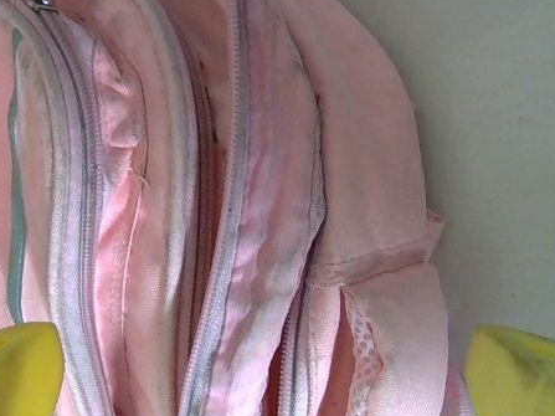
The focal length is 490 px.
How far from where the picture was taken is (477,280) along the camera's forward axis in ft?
0.612

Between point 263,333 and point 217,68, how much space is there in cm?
8.6

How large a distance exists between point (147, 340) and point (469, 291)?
4.71 inches

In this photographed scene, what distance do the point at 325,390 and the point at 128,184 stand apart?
98mm

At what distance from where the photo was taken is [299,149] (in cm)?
15.3

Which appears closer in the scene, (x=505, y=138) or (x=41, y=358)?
(x=41, y=358)

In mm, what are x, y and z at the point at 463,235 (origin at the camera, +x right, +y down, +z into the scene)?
(70, 10, 187)

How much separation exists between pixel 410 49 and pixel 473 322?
107mm

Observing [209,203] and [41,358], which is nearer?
[41,358]

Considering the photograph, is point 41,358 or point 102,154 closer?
point 41,358

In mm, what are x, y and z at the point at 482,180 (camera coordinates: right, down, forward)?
(74, -10, 179)

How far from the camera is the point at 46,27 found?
0.503 ft

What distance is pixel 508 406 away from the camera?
8.4cm

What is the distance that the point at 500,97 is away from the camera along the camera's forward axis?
6.72 inches

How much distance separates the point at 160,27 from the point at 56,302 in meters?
0.097

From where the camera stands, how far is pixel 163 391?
16.7 centimetres

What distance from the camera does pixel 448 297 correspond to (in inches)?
7.66

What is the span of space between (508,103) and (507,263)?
57 mm

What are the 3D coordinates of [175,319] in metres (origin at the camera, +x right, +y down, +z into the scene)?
(-0.033, 0.036, 0.159)

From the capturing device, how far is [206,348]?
15.1 centimetres

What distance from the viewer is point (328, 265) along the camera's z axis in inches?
6.15
